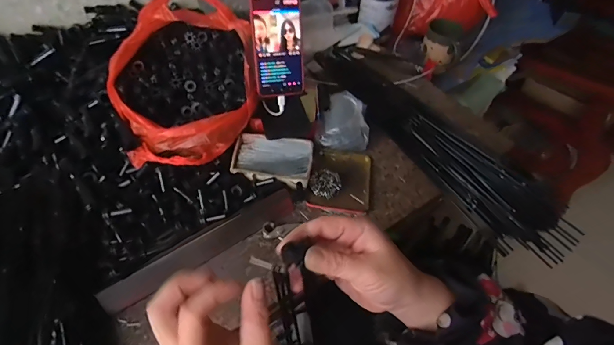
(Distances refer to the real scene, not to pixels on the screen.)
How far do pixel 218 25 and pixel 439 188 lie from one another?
0.45m

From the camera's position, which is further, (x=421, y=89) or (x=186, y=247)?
(x=421, y=89)

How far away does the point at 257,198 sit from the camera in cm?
53.8

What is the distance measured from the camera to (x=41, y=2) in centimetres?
64.9

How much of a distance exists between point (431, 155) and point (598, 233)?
4.694 feet

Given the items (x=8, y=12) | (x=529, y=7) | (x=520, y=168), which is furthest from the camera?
(x=520, y=168)

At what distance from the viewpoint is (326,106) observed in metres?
0.64

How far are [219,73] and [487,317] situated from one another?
50.2 centimetres

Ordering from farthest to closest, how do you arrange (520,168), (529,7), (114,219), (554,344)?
(520,168) → (529,7) → (114,219) → (554,344)

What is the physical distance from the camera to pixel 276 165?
58.5cm

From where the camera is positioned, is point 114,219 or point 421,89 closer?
point 114,219

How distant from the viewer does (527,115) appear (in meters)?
1.49

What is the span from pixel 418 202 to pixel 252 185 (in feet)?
0.89

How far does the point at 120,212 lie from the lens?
19.47 inches

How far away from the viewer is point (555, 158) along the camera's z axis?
53.74 inches

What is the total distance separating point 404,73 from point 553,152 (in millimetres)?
947

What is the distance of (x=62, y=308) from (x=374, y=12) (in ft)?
2.76

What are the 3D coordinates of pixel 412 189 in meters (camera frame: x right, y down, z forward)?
(0.176, 0.029, 0.588)

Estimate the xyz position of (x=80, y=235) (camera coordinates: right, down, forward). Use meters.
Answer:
(-0.299, 0.084, 0.462)

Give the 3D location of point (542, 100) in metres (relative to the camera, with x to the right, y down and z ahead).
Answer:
(0.966, -0.295, 1.441)

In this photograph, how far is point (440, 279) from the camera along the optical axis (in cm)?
31.6

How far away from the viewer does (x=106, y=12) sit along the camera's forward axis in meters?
0.71

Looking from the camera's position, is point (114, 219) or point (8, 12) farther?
point (8, 12)
